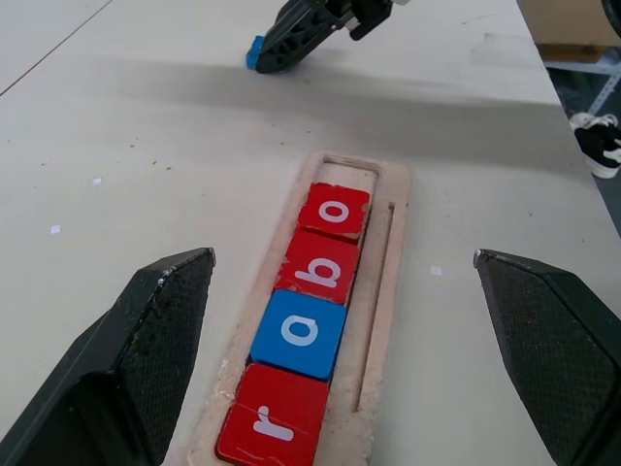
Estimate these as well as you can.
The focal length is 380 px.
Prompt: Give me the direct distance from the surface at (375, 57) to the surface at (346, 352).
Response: 25.2 centimetres.

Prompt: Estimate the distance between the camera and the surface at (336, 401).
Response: 13.9 centimetres.

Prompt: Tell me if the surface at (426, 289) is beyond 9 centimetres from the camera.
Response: Yes.

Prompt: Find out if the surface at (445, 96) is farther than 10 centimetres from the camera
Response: Yes.

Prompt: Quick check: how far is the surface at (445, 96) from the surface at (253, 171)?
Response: 15.5 centimetres.

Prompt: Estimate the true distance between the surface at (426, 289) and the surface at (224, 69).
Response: 22.9 centimetres.

